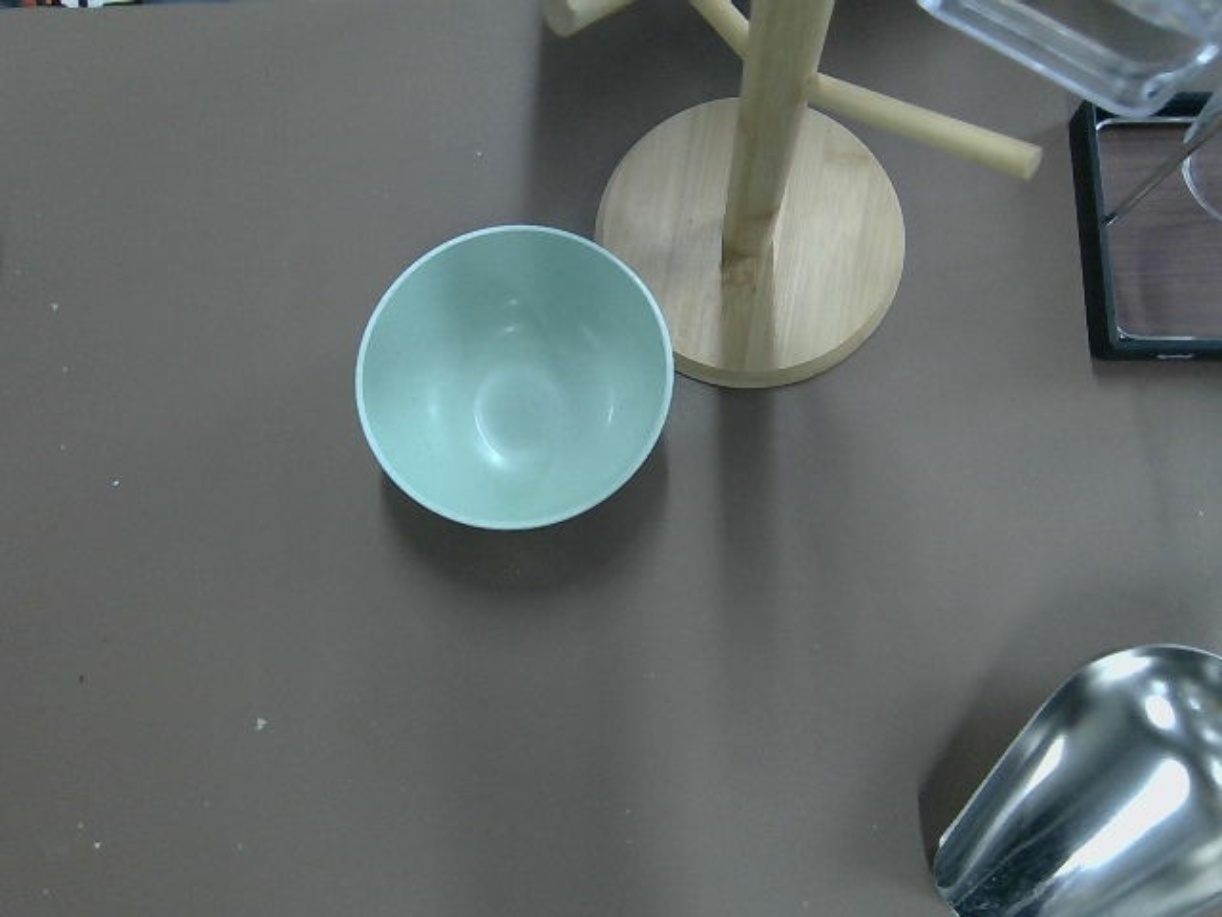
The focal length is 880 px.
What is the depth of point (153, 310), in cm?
45.0
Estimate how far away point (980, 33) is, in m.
0.212
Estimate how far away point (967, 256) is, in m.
0.437
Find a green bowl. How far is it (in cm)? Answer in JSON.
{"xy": [516, 363], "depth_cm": 42.3}
